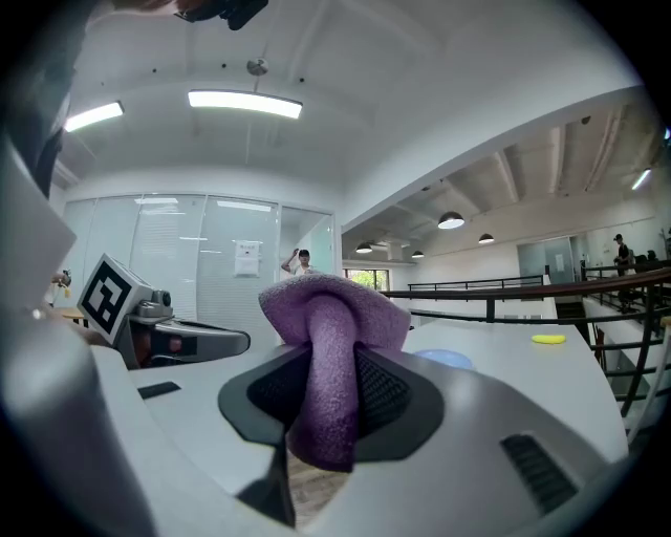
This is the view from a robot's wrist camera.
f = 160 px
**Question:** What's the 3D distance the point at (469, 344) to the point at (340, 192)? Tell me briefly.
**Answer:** roughly 10.3 feet

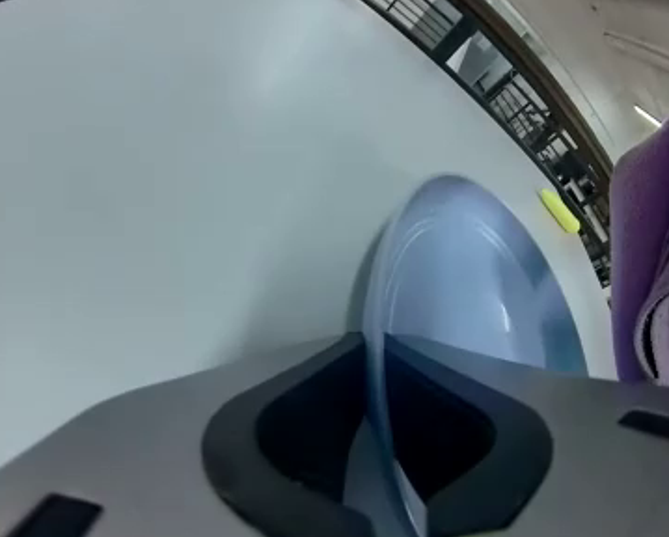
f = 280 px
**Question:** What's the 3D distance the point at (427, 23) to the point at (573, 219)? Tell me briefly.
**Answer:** roughly 20.3 feet

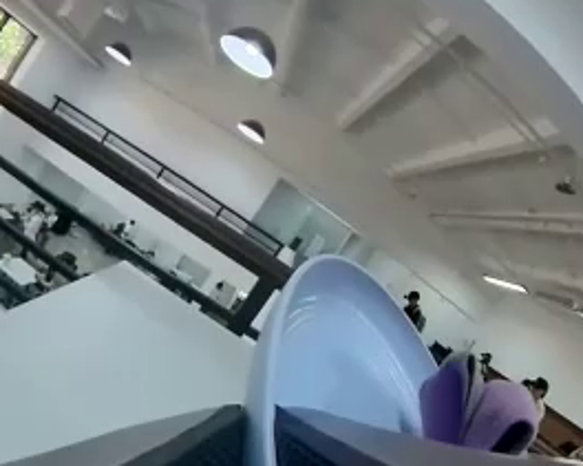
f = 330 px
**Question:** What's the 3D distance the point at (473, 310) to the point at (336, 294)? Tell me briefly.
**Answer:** roughly 27.2 feet

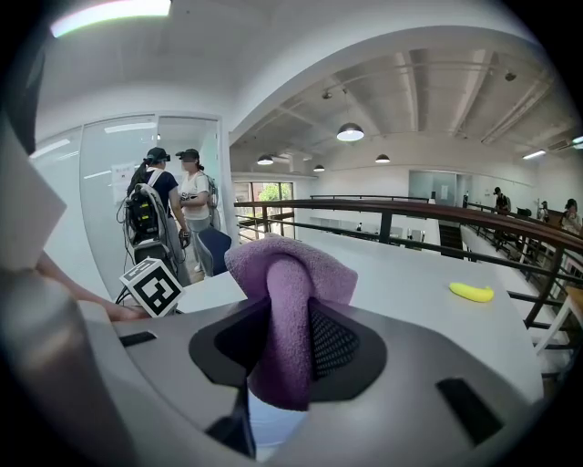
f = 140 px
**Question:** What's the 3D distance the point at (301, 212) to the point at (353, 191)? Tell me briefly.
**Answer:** roughly 10.7 feet

